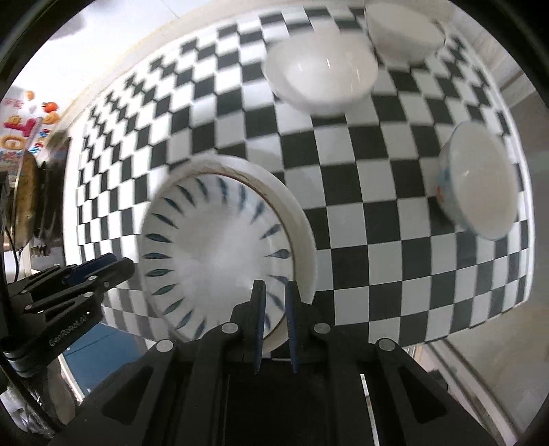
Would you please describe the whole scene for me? A round surface with a black-and-white checkered pattern holds a plate with blue-grey leaf-like marks around its rim, which rests on another pale plate. Several white, rounded dishes sit toward the top and right. Black gripper fingers reach in from the bottom, and black mechanical parts are visible at the left.
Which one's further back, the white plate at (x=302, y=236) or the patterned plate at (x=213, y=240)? patterned plate
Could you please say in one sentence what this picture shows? A wide-angle view looks down on a round table with a black-and-white checkered top, holding plates and several white, rounded dishes, with black gripper fingers at the bottom edge.
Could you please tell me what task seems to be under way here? The gripper seems to be stacking or picking up plates on the table.
